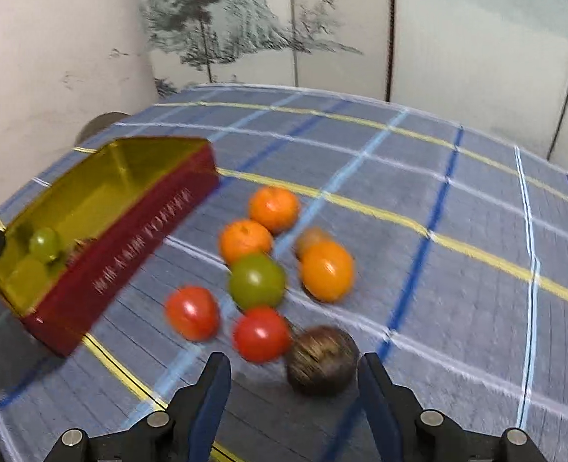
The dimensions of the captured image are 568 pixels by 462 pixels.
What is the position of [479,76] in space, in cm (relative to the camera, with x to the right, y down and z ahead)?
(49.5, -43.1, 60.2)

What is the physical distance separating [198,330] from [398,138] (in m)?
0.36

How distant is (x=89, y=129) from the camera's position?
137.5 centimetres

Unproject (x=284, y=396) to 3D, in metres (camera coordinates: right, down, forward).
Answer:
(0.000, 0.088, 0.146)

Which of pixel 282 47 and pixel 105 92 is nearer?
pixel 282 47

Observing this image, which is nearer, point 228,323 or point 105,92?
point 228,323

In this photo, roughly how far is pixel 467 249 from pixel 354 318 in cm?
12.4

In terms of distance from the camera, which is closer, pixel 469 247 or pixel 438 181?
pixel 469 247

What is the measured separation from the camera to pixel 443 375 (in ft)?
0.48

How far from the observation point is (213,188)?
1.001ft

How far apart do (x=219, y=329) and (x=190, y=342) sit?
0.02 metres

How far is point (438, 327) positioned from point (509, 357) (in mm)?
58

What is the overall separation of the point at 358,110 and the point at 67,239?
465 millimetres

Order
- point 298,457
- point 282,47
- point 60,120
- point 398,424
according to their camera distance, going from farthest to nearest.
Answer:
point 60,120 > point 282,47 > point 298,457 > point 398,424

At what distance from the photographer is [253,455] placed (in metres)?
0.12

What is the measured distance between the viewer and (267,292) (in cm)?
17.4

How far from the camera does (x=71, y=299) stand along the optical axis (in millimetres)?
170

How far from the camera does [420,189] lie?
0.949 ft

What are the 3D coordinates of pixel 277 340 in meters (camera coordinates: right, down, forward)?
(-0.004, 0.057, 0.151)

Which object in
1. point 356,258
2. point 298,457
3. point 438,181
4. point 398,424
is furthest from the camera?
point 438,181

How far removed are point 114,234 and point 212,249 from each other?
8.0 centimetres

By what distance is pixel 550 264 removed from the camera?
0.20m

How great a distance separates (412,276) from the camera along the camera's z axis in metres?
0.20
